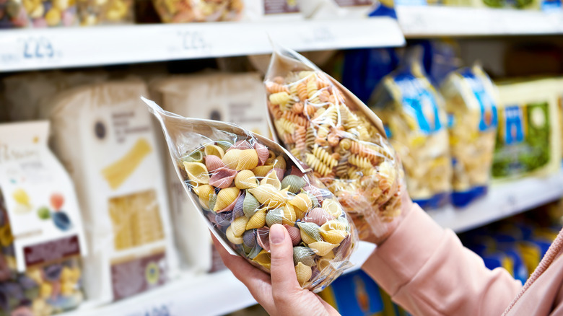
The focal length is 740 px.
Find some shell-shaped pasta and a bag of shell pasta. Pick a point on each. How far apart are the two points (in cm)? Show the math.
Shell-shaped pasta: at (268, 195), depth ≈ 62.9 cm
Bag of shell pasta: at (259, 197), depth ≈ 63.0 cm
Offset in the image plane ≈ 0.7 cm
Depth offset = 63.0 − 62.9 = 0.1 cm
Total distance = √(offset in the image plane² + depth offset²) = √(0.7² + 0.1²) = 0.7 cm
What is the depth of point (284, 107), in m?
0.743
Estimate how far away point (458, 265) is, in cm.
83.3
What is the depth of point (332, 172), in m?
0.734
